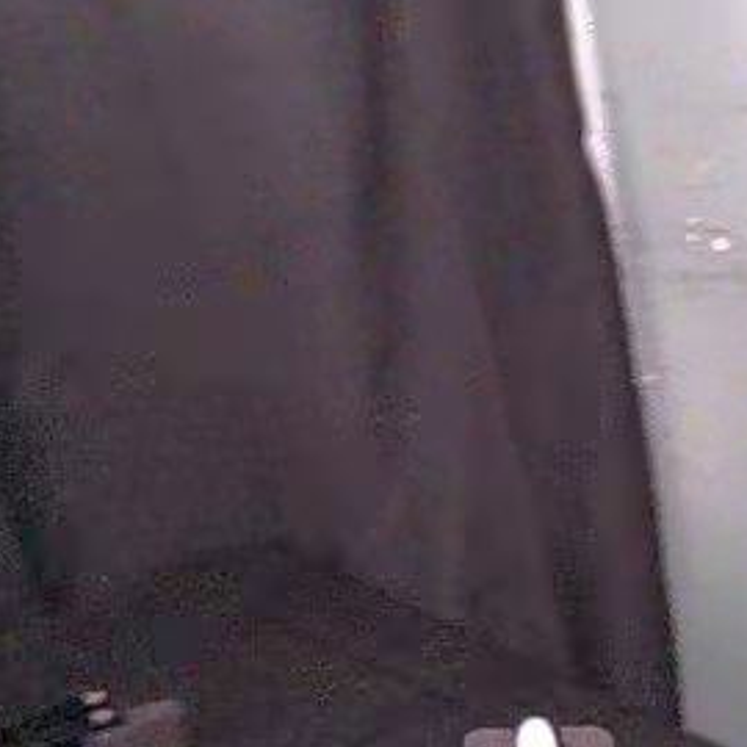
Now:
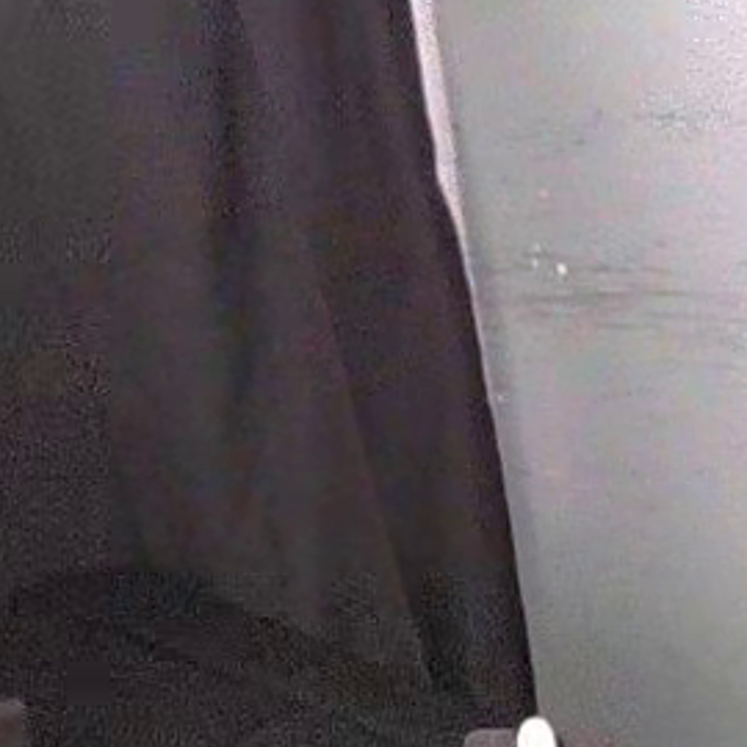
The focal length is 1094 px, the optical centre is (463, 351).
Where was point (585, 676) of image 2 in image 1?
[733, 674]
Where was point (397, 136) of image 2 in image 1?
[546, 105]
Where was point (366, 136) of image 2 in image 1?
[515, 105]
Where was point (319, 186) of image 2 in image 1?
[465, 157]
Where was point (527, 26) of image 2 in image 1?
out of view
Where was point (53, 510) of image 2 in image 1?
[197, 485]
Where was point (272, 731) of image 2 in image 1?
[420, 726]
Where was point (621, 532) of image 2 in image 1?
out of view
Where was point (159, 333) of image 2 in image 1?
[301, 308]
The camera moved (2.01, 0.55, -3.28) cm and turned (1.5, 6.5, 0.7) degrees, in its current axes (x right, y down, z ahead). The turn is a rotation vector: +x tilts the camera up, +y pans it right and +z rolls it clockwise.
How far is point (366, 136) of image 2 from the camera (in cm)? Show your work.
In image 1: (515, 105)
Lens distortion: small
Without the rotation = (515, 105) rotated by (-1.5, -6.5, -0.7) degrees = (388, 135)
Parallax in x = 388 - 366 = 22 px
Pixels from centre = 388 - 463 = -75 px
Depth = (focal length · move right - pixels from centre · move ahead) / parallax = (1094 · 2.01 - (-75) · (-3.28)) / 22 = (2198.94 - 246) / 22 = 1952.94 / 22 = 88.8 cm
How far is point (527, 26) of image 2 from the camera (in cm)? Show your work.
In image 1: out of view, so can't triangulate
Estimated depth ≈ 83.2 cm
